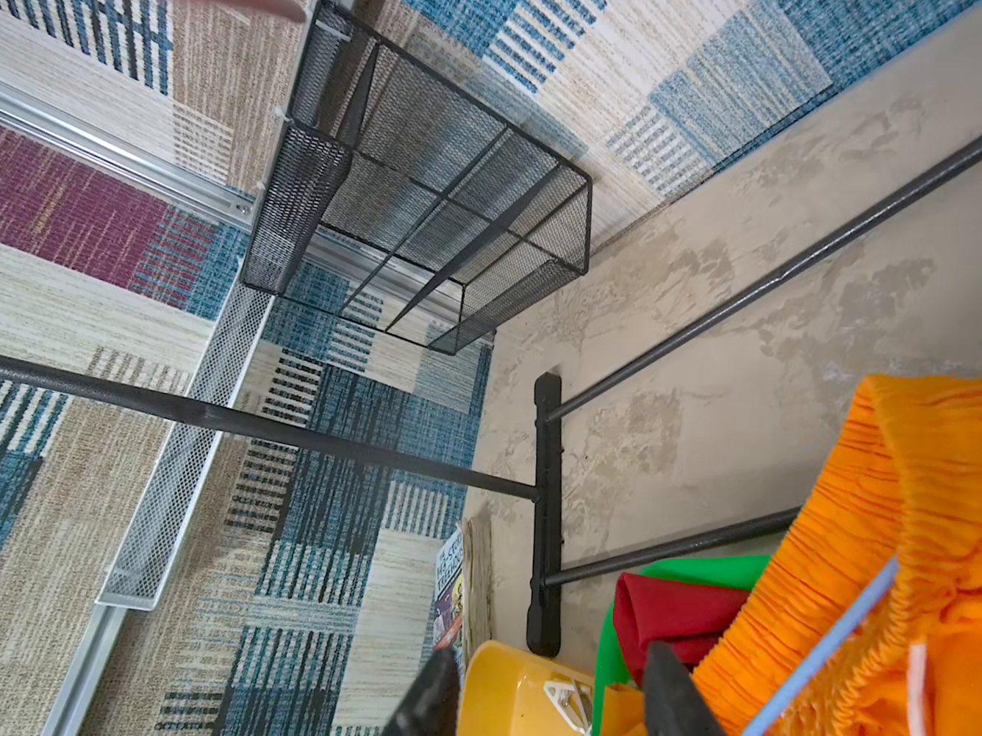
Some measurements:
Prompt: How far does the green tray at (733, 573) sit from the gripper fingertips in cm? Tell me briefly.
Response: I estimate 24.1 cm.

